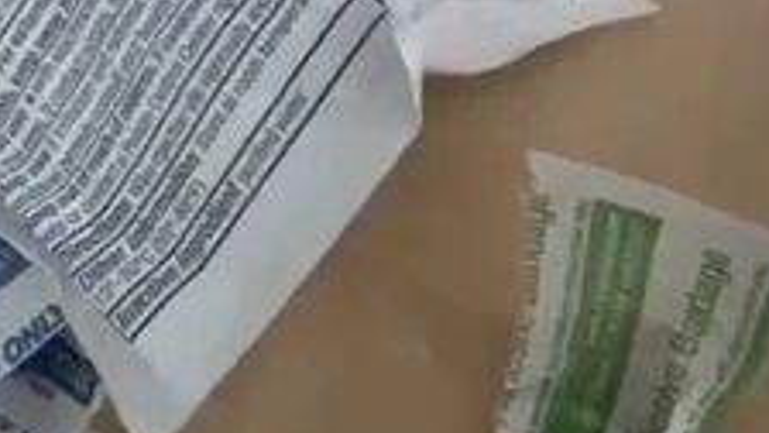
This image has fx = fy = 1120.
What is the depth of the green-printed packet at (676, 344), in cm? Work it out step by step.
Actual span ≈ 2.4 cm
Edges: (520, 298), (764, 370)
Span in the image = √((764 − 520)² + (370 − 298)²) = 254 px
Distance = focal length × actual span ÷ span in the image = 1120 × 2.4 ÷ 254 = 10.6 cm
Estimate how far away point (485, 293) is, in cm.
10.9
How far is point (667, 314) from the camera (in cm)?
10.8
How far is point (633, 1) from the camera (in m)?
0.10
